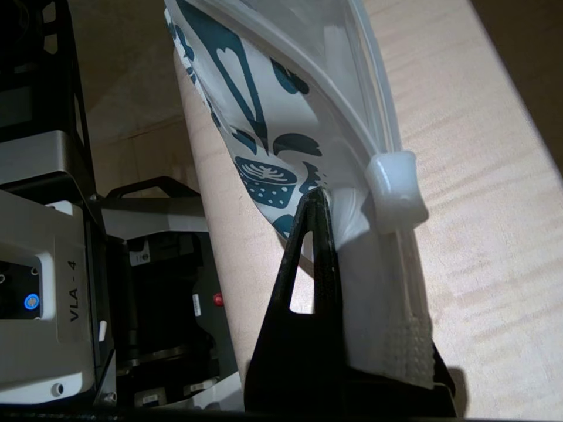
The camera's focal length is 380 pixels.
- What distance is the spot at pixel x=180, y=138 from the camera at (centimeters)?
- Roughly 112.3 cm
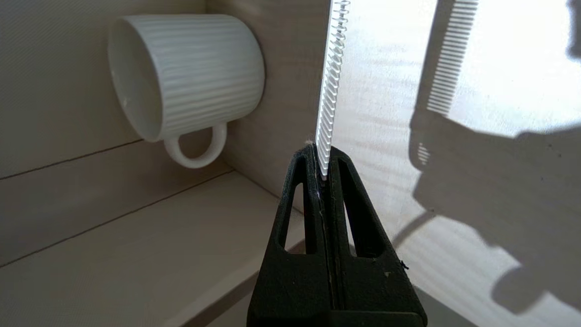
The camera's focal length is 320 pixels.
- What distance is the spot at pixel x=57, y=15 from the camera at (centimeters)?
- Roughly 23.2 cm
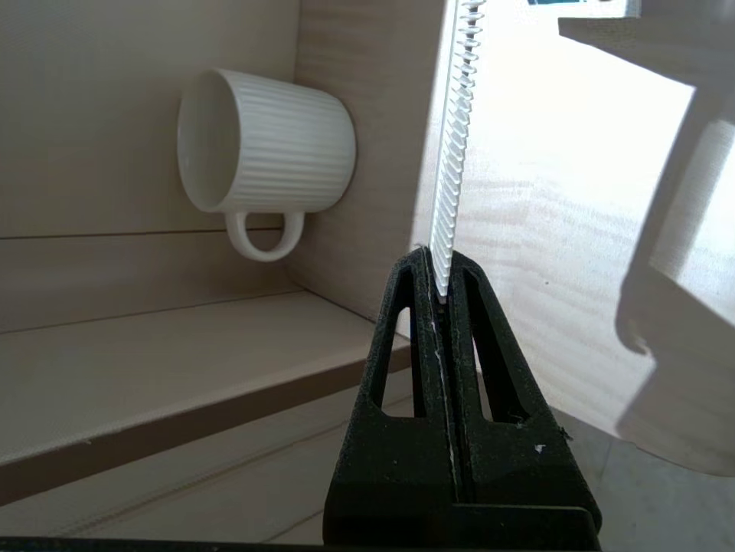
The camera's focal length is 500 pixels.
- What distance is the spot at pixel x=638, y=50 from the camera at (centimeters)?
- Roughly 22.4 cm
